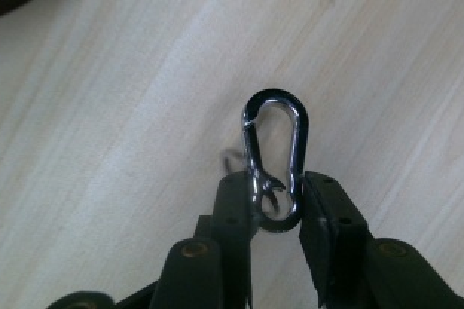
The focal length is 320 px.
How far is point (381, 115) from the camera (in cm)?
13.3
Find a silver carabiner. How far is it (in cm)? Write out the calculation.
Pixel: (277, 98)
Edge pixels: (275, 89), (275, 232)
Size in the image = 232 - 89 = 143 px
True size ≈ 4.6 cm
Distance = focal length × true size / size in the image = 320 × 4.6 / 143 = 10.3 cm
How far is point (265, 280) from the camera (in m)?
0.136
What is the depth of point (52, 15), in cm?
11.3
